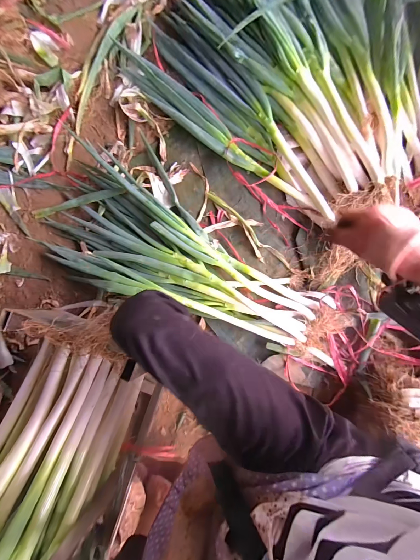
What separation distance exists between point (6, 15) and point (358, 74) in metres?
1.029

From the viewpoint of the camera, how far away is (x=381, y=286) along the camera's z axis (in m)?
0.630

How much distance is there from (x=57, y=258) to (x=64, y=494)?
0.582 meters

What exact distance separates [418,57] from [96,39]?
0.946 metres

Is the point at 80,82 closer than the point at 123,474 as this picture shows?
No

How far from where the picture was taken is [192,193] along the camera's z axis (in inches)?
29.48

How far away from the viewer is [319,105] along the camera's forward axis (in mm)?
612

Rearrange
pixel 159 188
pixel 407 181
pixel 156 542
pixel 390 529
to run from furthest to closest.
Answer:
1. pixel 159 188
2. pixel 407 181
3. pixel 156 542
4. pixel 390 529

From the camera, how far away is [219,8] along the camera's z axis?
67.2 centimetres

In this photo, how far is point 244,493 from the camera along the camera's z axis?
32.7 cm

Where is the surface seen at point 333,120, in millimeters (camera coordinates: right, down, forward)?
(303, -393, 606)

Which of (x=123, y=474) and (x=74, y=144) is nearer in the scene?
(x=123, y=474)

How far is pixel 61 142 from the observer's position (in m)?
0.810

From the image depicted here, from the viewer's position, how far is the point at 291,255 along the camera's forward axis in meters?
0.688

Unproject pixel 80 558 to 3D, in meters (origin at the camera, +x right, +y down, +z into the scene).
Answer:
(-0.244, 0.525, 0.463)

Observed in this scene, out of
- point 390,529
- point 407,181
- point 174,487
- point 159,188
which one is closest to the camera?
point 390,529

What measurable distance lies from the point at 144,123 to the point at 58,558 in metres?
1.010

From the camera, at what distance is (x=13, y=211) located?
81.5cm

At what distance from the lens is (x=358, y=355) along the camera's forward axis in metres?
0.617

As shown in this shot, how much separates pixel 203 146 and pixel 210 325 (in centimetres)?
54.0

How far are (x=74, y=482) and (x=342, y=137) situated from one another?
3.080 feet

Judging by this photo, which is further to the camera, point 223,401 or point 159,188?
point 159,188

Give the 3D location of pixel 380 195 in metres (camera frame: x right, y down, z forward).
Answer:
(0.398, -0.198, 0.577)
